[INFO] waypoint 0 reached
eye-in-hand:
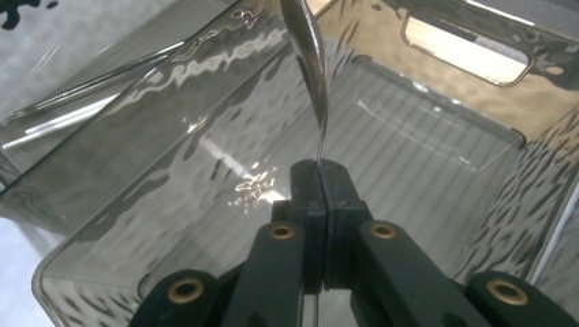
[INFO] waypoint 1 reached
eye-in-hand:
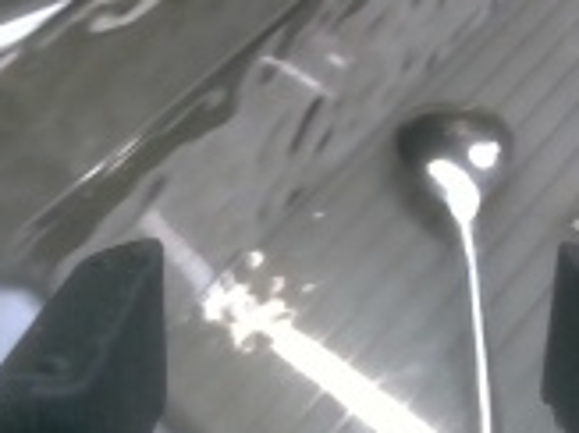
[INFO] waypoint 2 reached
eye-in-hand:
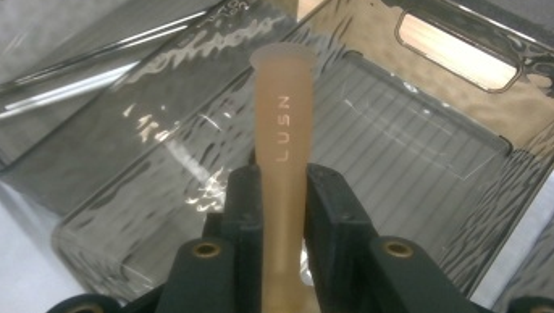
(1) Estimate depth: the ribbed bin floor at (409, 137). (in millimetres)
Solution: 270 millimetres
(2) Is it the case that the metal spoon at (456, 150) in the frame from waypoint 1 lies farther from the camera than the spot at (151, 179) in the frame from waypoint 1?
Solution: yes
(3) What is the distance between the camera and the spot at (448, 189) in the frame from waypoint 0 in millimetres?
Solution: 203 millimetres
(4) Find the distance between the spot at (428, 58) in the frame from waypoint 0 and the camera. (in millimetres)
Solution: 225 millimetres
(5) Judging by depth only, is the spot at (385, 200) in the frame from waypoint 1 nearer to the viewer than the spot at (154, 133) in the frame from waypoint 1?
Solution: no
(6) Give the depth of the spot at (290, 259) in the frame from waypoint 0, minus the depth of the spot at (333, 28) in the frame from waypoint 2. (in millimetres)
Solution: -203 millimetres
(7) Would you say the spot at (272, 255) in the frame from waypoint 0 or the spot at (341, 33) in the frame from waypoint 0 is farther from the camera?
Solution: the spot at (341, 33) in the frame from waypoint 0
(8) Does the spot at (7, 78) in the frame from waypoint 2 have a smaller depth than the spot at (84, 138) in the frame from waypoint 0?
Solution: no
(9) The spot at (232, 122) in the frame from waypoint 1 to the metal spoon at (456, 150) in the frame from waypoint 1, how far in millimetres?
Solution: 79 millimetres
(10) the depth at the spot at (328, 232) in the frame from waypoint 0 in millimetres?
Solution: 78 millimetres
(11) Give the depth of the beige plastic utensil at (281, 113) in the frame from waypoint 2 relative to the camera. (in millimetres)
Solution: 85 millimetres
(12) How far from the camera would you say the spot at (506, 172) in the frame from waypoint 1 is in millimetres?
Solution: 250 millimetres
